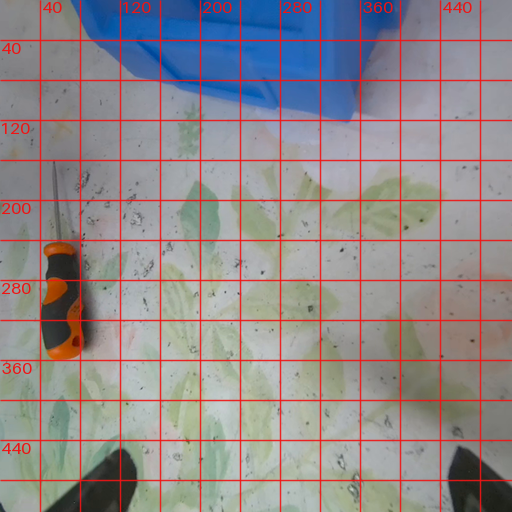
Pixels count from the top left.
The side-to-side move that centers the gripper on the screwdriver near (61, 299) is 157 millimeters left.
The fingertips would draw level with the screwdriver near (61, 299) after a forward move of 134 millimeters.
